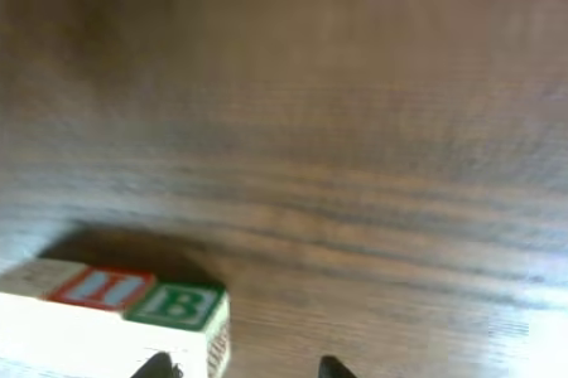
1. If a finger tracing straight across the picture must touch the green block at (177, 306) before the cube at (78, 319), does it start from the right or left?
right
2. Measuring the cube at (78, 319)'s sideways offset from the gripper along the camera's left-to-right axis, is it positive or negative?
negative
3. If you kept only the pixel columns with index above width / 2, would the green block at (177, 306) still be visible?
no
